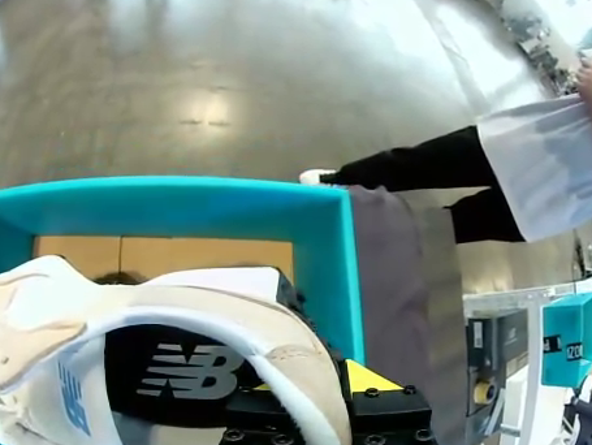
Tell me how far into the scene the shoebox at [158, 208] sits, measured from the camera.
8.2 inches
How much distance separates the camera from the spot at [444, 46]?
95.9 inches
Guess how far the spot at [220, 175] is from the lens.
46.0 inches
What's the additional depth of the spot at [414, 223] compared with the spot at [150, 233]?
5.6 inches
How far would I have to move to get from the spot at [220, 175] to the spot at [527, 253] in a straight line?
102.1 inches
